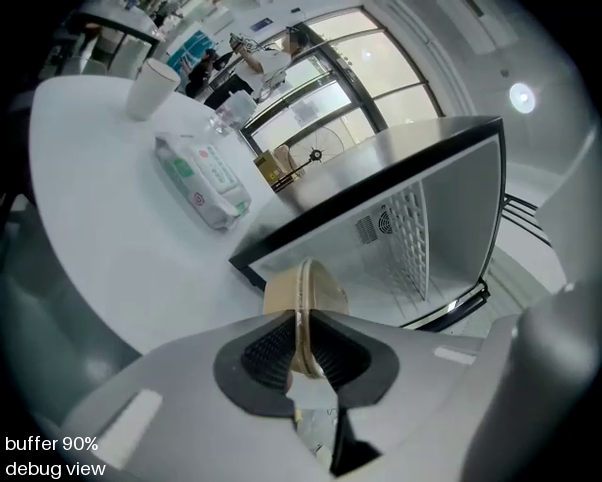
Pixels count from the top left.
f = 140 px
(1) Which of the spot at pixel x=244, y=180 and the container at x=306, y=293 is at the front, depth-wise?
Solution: The container at x=306, y=293
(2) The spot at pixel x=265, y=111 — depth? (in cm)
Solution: 226 cm
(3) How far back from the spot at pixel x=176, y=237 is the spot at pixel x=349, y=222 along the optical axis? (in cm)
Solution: 22 cm
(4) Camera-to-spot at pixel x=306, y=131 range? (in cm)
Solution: 242 cm
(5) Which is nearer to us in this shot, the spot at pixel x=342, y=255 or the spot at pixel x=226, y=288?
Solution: The spot at pixel x=226, y=288
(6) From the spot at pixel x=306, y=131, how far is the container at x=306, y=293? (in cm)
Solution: 322 cm
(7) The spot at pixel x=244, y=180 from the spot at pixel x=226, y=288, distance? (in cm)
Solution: 31 cm
